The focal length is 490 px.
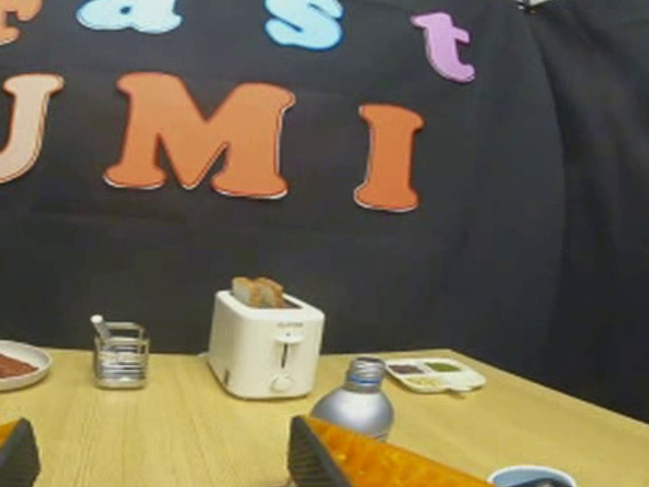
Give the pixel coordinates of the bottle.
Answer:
(353, 409)

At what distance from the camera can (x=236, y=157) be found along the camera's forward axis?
0.885 m

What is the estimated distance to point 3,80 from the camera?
72.1 centimetres

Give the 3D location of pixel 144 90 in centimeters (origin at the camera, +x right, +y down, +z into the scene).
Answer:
(-31.1, -32.7, 82.1)

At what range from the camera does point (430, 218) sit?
1020mm

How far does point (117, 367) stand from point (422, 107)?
0.828 meters

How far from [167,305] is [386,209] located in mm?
478

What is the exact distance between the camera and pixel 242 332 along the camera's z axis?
635 millimetres

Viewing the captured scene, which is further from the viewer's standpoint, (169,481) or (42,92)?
(42,92)

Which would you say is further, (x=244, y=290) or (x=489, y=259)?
(x=489, y=259)

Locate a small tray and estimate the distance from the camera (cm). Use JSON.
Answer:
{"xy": [436, 375], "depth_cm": 81.3}

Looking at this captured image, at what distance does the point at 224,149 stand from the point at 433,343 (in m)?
0.626

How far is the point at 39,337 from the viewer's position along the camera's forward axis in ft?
2.534

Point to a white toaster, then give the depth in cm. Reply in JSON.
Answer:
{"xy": [265, 344], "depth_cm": 63.0}

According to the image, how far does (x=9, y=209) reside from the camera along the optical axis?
0.744 metres

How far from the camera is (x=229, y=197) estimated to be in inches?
34.77

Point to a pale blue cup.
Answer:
(532, 475)

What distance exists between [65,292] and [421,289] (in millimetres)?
704

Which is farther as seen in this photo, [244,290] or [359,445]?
[244,290]

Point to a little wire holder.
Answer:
(120, 355)

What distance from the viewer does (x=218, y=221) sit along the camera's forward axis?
2.882 feet

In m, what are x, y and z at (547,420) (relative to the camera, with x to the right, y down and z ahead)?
(0.355, 0.277, 0.631)
